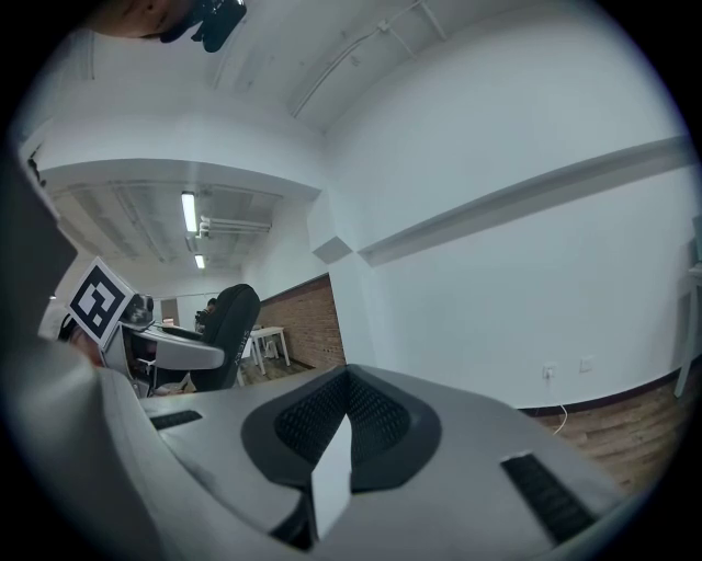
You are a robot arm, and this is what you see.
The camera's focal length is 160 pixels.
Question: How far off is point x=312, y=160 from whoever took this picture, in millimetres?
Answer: 1267 mm

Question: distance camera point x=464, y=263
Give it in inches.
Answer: 35.0 in

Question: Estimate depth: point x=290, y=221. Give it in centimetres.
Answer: 215.3 cm

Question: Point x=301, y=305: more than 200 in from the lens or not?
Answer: no

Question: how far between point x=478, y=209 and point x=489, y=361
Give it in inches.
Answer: 36.2 in

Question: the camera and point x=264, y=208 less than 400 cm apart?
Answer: yes

